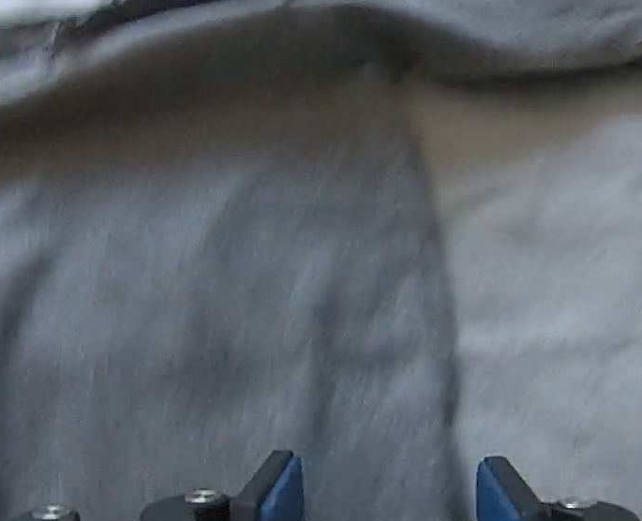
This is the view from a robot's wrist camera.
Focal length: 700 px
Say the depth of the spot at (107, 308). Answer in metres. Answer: around 0.224 m
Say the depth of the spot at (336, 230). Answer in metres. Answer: around 0.231 m
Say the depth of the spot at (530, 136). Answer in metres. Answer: around 0.259 m
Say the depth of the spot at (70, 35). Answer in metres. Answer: around 0.337 m
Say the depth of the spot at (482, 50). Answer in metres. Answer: around 0.267 m
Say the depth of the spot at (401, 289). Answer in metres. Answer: around 0.213 m
